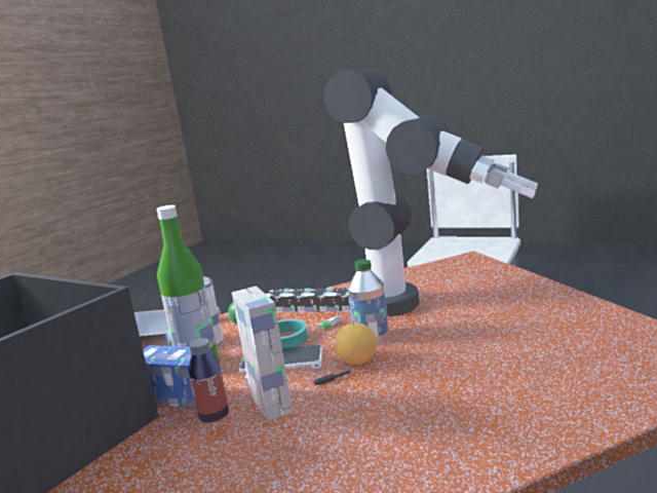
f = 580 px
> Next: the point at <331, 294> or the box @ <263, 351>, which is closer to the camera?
box @ <263, 351>
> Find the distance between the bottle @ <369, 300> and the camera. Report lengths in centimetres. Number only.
104.9
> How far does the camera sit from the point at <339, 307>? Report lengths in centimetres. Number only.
124.9
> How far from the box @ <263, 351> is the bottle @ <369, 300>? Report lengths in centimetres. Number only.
26.8
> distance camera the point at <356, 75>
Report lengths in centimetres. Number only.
106.8
